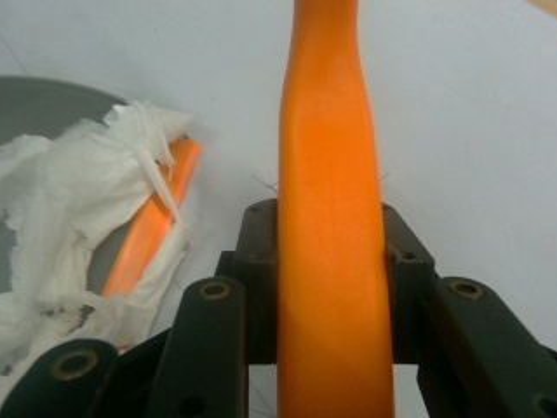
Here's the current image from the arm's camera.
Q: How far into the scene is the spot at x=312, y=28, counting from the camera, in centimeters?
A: 9.7
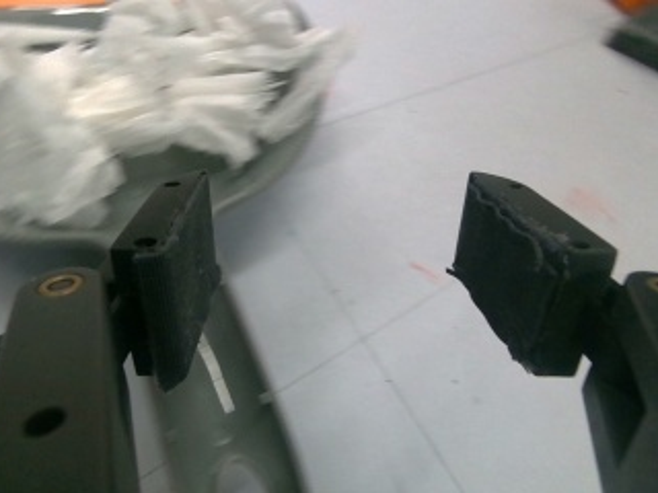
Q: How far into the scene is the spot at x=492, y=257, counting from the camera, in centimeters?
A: 9.5
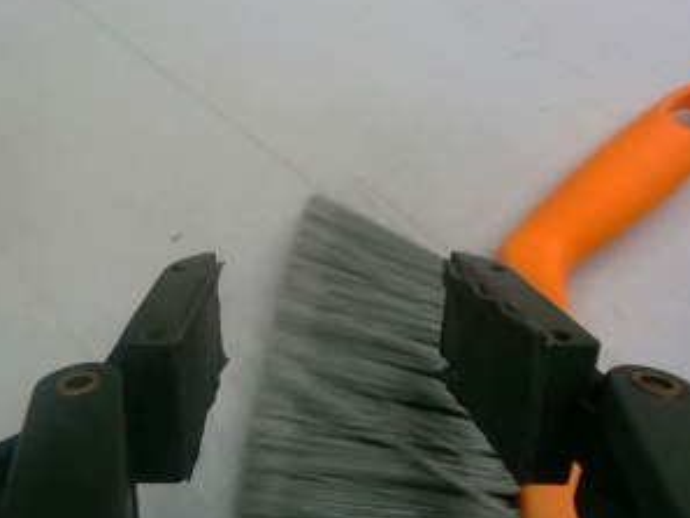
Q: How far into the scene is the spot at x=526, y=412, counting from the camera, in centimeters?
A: 7.5
